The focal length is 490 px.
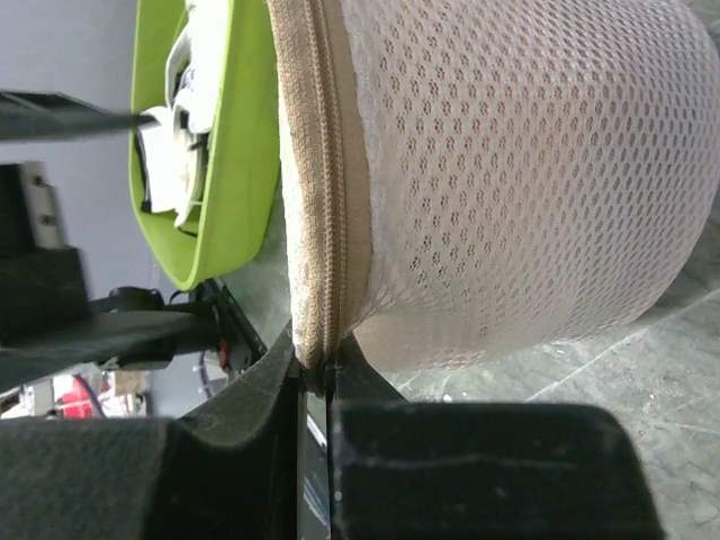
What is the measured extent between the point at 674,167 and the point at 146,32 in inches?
23.44

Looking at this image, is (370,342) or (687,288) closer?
(370,342)

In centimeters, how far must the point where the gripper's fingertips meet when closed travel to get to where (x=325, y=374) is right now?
5.3

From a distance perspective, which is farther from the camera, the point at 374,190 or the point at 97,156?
the point at 97,156

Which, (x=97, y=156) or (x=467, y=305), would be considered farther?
(x=97, y=156)

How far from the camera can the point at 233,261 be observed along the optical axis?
482mm

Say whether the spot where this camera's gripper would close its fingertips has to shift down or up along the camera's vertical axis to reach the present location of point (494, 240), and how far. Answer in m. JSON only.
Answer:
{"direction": "up", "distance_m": 0.025}

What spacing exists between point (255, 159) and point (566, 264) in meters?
0.35

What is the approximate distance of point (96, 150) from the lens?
2.260 ft

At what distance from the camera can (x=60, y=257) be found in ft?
0.78

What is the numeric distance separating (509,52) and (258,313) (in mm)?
455

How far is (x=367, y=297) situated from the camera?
0.355ft

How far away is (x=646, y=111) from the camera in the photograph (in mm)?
125

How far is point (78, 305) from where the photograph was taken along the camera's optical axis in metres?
0.24

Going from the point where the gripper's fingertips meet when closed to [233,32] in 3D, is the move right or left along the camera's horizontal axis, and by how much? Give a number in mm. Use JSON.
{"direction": "left", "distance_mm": 83}

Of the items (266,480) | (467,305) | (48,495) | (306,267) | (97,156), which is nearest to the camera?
(48,495)

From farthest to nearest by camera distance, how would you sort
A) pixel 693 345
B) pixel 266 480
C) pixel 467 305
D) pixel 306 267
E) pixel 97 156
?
pixel 97 156 → pixel 693 345 → pixel 467 305 → pixel 306 267 → pixel 266 480

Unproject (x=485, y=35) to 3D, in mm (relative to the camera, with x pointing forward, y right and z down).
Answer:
(108, 28, -52)

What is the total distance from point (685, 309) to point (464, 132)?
0.525ft

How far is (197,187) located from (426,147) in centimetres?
46.5

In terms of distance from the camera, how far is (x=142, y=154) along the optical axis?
604 millimetres

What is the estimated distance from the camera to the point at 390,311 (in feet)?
0.39

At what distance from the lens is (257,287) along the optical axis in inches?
20.73

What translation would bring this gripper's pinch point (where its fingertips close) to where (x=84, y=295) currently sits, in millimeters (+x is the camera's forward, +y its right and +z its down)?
(95, -130, -5)

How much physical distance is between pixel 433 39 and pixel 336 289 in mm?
57

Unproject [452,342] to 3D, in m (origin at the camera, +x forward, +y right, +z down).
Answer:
(0.144, 0.027, 0.021)

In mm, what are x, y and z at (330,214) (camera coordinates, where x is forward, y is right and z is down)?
(95, -6, -11)
